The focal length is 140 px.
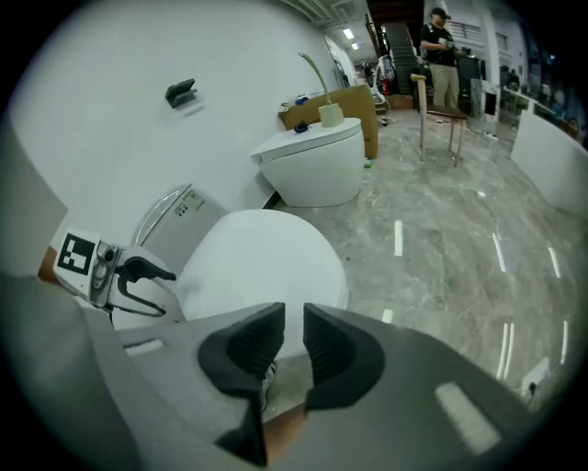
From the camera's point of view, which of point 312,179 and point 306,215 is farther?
point 306,215

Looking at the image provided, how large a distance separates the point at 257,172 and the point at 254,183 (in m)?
0.104

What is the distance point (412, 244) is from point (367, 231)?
0.241 metres

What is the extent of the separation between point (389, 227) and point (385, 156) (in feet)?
2.923

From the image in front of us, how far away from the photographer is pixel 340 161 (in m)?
0.669

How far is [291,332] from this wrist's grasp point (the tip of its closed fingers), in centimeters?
11.8

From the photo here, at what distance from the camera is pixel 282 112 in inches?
42.74

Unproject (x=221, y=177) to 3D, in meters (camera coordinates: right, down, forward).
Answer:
(-0.484, -0.388, 0.830)

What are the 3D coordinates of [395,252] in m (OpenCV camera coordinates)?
(0.492, 0.085, 0.585)

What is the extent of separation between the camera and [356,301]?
0.538m

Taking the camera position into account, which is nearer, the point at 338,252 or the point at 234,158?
the point at 338,252

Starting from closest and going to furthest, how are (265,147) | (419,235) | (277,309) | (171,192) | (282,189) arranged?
1. (277,309)
2. (171,192)
3. (419,235)
4. (265,147)
5. (282,189)

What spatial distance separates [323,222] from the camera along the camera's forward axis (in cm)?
90.3

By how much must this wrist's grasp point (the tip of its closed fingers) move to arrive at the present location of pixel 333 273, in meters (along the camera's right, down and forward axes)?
(0.074, 0.012, 0.117)

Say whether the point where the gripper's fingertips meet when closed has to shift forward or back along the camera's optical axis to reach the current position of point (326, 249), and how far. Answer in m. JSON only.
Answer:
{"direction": "forward", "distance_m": 0.148}

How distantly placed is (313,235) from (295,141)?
2.078 feet

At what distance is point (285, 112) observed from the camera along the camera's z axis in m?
1.078

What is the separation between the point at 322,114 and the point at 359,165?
35.4 cm

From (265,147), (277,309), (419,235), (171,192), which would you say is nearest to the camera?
(277,309)

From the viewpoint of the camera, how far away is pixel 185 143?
23.21 inches

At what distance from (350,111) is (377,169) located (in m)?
0.541

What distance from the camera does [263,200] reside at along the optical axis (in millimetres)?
1166

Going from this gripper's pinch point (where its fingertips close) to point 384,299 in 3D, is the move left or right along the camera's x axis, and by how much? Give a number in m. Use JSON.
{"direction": "right", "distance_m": 0.384}

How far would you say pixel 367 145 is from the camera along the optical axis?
1.062 m

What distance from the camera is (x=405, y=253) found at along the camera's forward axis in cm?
55.8

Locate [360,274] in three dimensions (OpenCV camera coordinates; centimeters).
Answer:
(31.1, 18.5, 60.1)

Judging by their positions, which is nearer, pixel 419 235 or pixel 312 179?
pixel 419 235
